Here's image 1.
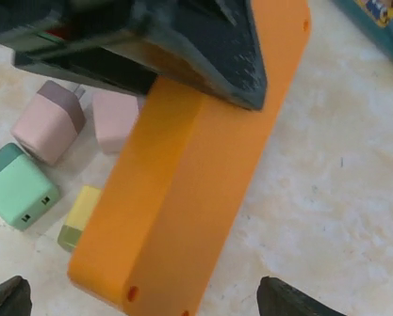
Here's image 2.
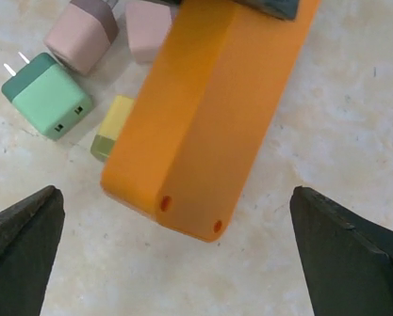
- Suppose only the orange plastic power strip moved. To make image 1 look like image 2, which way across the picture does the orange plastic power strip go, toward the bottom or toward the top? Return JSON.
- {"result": "toward the top"}
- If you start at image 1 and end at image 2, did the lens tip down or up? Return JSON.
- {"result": "down"}
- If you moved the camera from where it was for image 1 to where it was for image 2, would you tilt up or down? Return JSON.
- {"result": "down"}
